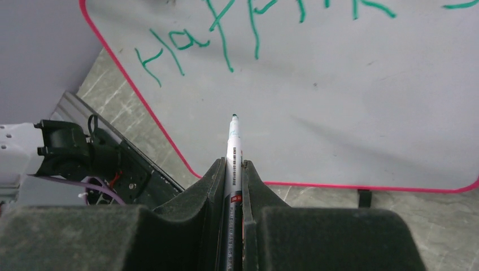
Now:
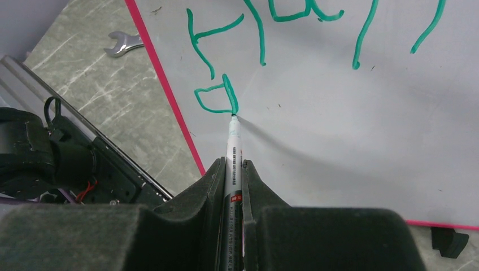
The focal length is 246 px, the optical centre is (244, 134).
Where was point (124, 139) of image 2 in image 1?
[140, 140]
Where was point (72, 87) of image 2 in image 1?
[106, 107]
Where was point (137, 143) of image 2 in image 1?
[148, 142]
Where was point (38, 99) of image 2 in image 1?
[85, 117]
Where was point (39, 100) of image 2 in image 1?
[85, 118]
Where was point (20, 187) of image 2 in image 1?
[70, 171]
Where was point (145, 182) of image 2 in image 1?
[153, 170]
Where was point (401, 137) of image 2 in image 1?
[283, 109]
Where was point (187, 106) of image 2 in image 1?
[154, 105]
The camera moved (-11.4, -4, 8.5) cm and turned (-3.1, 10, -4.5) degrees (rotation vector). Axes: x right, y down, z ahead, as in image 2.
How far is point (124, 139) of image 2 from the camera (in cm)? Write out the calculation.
Same point in image 1: (140, 140)
Lens distortion: small
With the camera's turn undone = (140, 140) rotated by (3.1, -10, 4.5) degrees = (85, 116)
Shift in x = 85 − 124 = -39 px
Pixels from centre = 85 − 244 = -159 px
Depth = (focal length × move right − pixels from centre × move ahead) / shift = (246 × (-11.4) − (-159) × 8.5) / (-39) = (-2804.4 − (-1351.5)) / (-39) = -1452.9 / (-39) = 37.3 cm
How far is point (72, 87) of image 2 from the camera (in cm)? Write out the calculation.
Same point in image 1: (106, 107)
Lens distortion: small
With the camera's turn undone = (106, 107) rotated by (3.1, -10, 4.5) degrees = (45, 75)
Shift in x = 45 − 72 = -27 px
Pixels from centre = 45 − 244 = -199 px
Depth = (focal length × move right − pixels from centre × move ahead) / shift = (246 × (-11.4) − (-199) × 8.5) / (-27) = (-2804.4 − (-1691.5)) / (-27) = -1112.9 / (-27) = 41.2 cm
